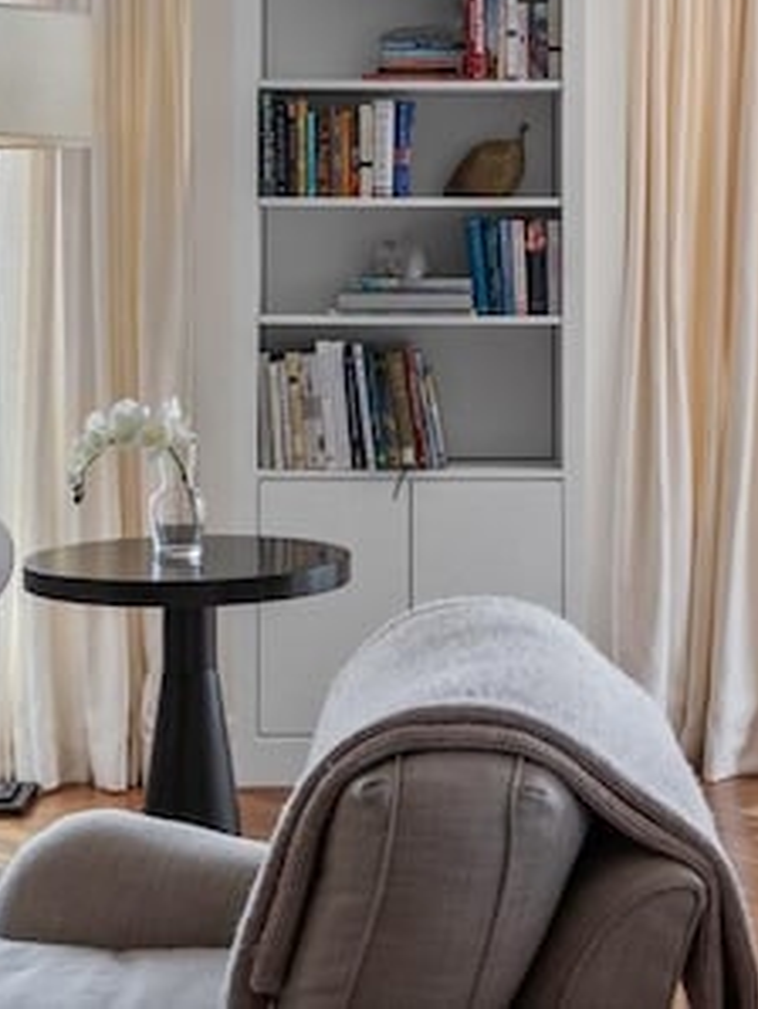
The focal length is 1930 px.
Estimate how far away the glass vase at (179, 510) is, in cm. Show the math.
Endpoints: (175, 458), (175, 563)
Real size ≈ 21.0 cm
Size in the image = 563 - 458 = 105 px
Depth = focal length × real size / size in the image = 1930 × 21.0 / 105 = 386.0 cm
